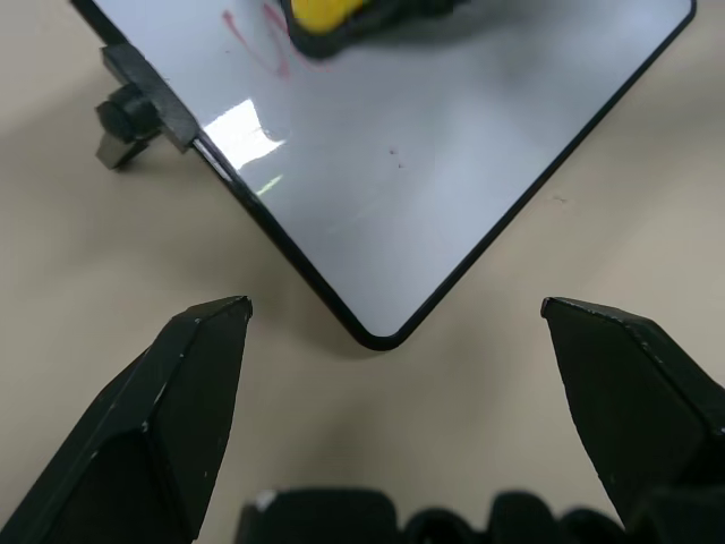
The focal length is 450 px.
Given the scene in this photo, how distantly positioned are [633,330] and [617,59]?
0.619ft

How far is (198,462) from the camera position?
0.071 m

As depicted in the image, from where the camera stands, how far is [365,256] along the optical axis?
0.467 ft

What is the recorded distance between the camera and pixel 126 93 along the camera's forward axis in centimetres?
11.4

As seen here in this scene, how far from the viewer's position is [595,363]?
8.3 centimetres

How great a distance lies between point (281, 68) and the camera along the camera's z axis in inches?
5.44

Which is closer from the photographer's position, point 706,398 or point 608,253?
point 706,398

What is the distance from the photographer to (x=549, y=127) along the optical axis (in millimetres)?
185

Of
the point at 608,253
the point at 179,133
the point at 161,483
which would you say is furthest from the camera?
the point at 608,253

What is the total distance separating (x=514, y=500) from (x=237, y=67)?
0.132m

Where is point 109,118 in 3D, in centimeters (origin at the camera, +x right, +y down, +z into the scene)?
(-6.5, -4.0, 11.4)

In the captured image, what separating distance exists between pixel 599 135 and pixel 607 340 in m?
0.157

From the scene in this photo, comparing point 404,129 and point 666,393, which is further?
point 404,129

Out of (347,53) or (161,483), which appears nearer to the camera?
(161,483)

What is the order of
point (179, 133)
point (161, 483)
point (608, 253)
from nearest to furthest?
point (161, 483) → point (179, 133) → point (608, 253)

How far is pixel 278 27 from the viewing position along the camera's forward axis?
0.138m

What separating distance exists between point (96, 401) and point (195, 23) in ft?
0.376

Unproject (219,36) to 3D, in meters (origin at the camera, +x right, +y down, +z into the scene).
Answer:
(-0.043, -0.071, 0.132)

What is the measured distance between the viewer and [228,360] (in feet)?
0.286

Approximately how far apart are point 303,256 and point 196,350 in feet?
0.215

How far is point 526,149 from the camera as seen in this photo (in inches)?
7.01

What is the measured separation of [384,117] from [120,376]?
0.387 ft

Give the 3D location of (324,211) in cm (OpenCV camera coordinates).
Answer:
(-1.2, -1.9, 13.9)
